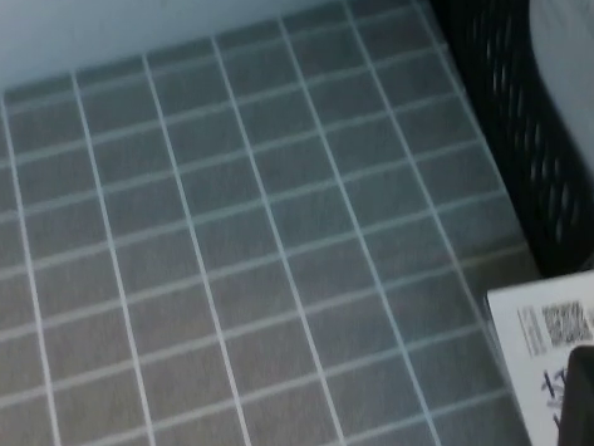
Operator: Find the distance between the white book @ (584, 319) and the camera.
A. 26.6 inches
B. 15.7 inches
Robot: B.
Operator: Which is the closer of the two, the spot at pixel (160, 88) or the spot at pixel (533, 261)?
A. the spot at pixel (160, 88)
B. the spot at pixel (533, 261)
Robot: B.
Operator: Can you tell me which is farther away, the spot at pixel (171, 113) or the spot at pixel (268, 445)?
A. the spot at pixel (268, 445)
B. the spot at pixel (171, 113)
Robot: B.
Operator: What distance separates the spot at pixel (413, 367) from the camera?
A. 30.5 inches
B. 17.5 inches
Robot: B.
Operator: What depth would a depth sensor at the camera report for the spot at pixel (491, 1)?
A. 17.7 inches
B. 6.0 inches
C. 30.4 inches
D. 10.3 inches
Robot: A.
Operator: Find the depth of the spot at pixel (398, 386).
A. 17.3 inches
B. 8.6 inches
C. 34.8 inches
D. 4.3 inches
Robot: A.
